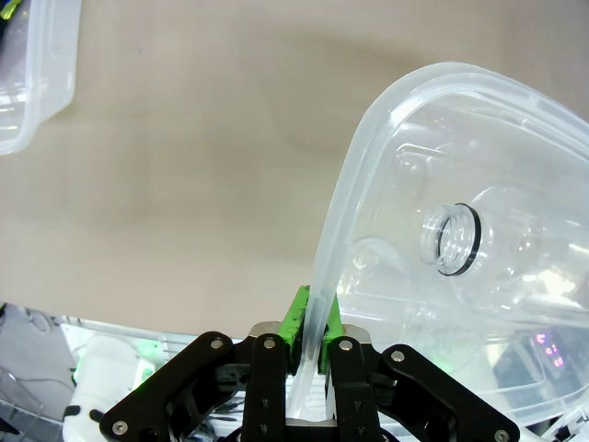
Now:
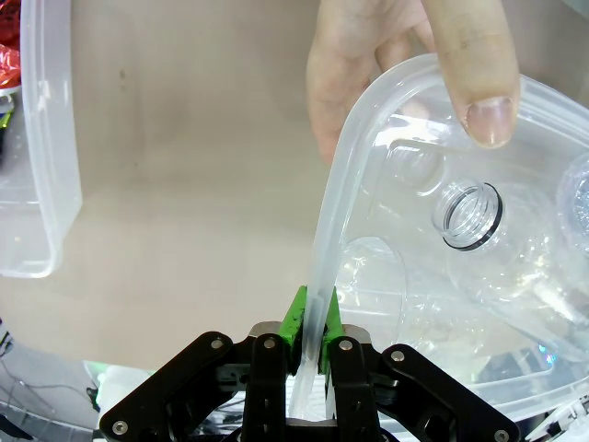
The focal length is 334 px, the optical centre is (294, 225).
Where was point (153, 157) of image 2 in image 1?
[159, 41]
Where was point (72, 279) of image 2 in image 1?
[51, 200]
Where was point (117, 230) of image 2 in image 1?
[108, 131]
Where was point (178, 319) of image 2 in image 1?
[167, 252]
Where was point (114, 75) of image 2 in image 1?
out of view
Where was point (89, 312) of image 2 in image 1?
[66, 245]
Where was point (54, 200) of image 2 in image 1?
[45, 58]
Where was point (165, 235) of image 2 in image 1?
[161, 135]
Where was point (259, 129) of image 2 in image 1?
[278, 12]
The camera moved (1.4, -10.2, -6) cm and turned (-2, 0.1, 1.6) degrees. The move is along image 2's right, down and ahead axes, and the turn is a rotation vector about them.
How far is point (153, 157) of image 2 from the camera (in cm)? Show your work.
Match in image 1: (159, 41)
Lens distortion: too large to triangulate
Estimated depth ≈ 30.3 cm
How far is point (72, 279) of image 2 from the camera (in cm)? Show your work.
Match in image 1: (51, 200)
Lens distortion: too large to triangulate
Estimated depth ≈ 36.6 cm
